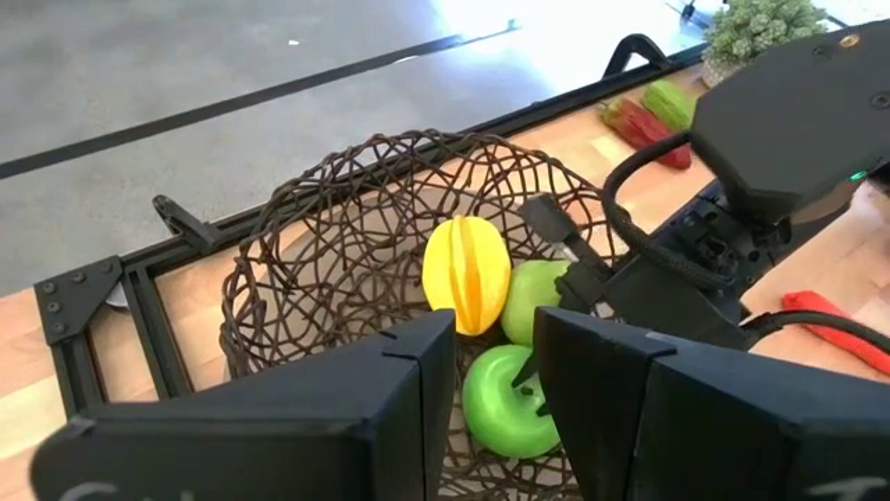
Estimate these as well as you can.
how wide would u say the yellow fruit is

about 7.5 centimetres

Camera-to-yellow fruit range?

about 36.9 centimetres

